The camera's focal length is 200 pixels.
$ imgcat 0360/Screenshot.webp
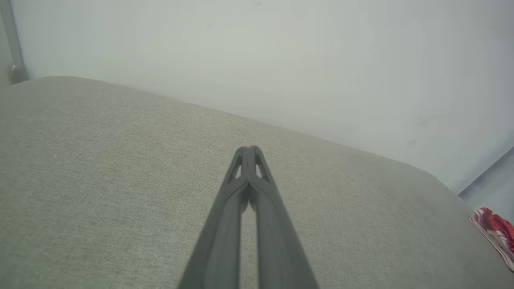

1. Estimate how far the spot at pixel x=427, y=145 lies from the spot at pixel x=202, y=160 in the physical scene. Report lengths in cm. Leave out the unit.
93.5
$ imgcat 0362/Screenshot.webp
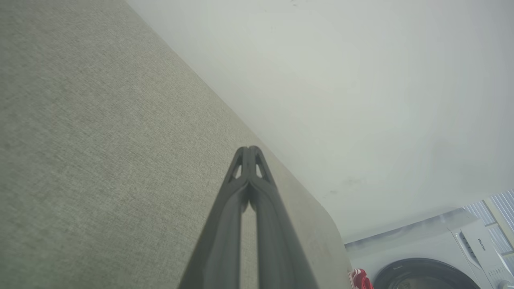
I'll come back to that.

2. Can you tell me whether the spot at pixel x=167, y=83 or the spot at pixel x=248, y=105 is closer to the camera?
spot at pixel x=167, y=83
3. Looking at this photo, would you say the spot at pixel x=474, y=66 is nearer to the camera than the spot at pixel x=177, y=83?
no
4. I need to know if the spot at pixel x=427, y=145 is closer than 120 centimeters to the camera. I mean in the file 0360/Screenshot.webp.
yes
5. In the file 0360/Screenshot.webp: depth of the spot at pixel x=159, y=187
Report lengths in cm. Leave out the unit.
23.0
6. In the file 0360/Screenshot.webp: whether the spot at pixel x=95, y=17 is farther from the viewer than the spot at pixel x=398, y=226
yes
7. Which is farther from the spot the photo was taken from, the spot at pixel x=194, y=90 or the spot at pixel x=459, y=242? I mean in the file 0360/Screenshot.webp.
spot at pixel x=194, y=90
